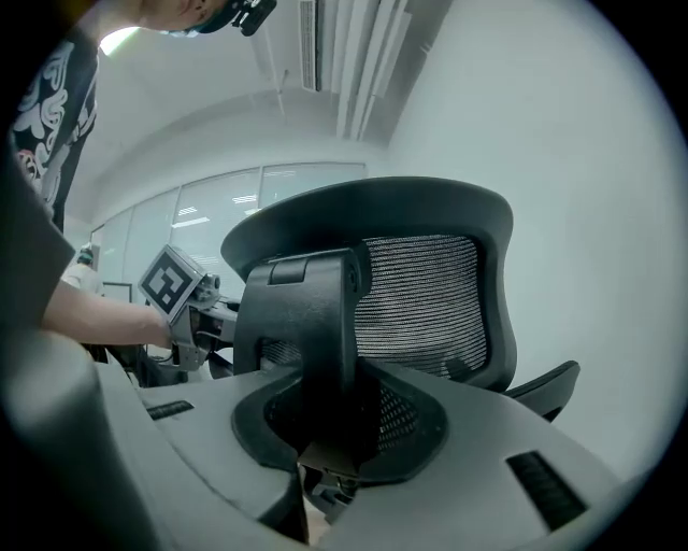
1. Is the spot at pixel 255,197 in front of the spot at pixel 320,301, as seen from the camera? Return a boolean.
false
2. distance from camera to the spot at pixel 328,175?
1.48 m
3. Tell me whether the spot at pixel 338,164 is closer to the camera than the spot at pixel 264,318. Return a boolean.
false
